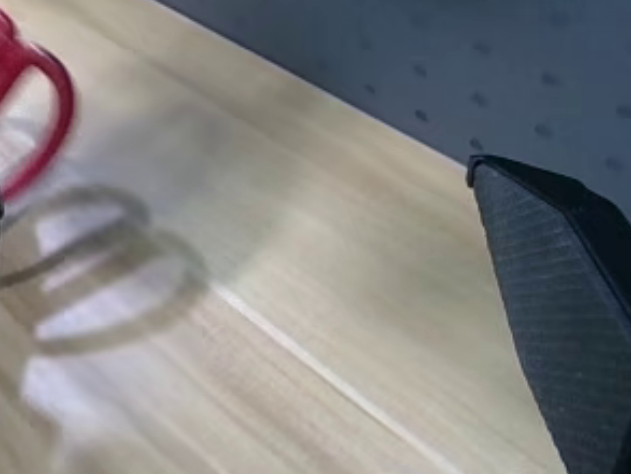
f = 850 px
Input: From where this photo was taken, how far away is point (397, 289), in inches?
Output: 12.2 in.
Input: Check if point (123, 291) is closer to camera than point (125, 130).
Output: Yes.
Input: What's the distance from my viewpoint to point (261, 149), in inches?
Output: 13.9 in.
